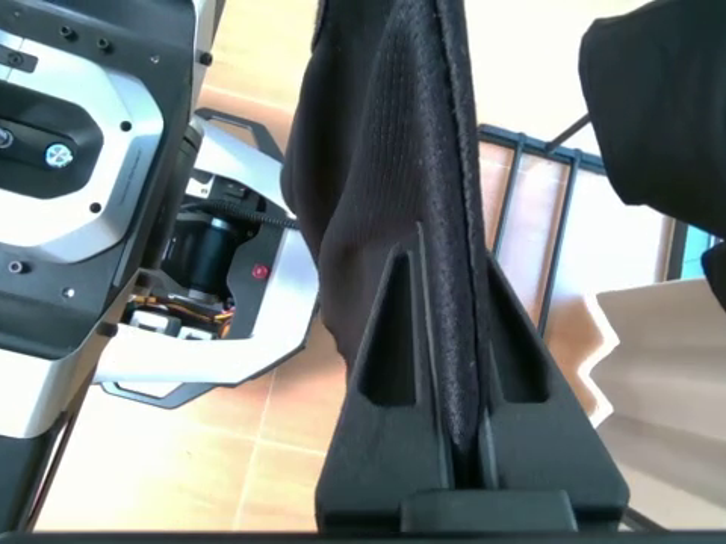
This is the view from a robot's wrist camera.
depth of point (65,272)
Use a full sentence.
The depth of point (65,272) is 34.6 centimeters.
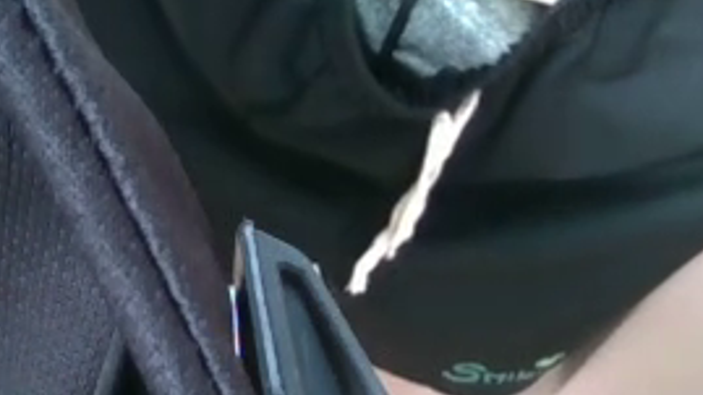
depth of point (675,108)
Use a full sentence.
The depth of point (675,108) is 49.4 centimeters.
